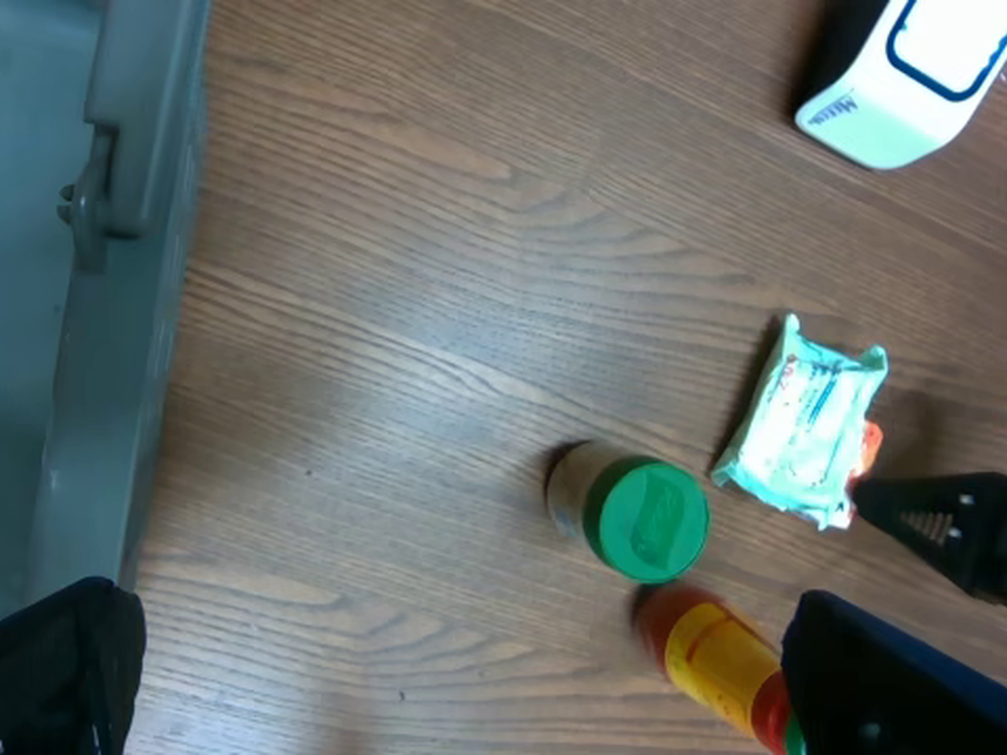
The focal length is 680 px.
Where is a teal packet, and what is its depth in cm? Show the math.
Pixel: (794, 451)
Endpoints: (777, 506), (841, 355)
Span in pixels = √((841 - 777)² + (506 - 355)²) = 164 px
True span ≈ 10.8 cm
Depth = focal length · true span / span in pixels = 680 · 10.8 / 164 = 44.8 cm
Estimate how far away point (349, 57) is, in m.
0.403
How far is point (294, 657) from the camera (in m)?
0.412
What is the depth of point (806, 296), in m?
0.477
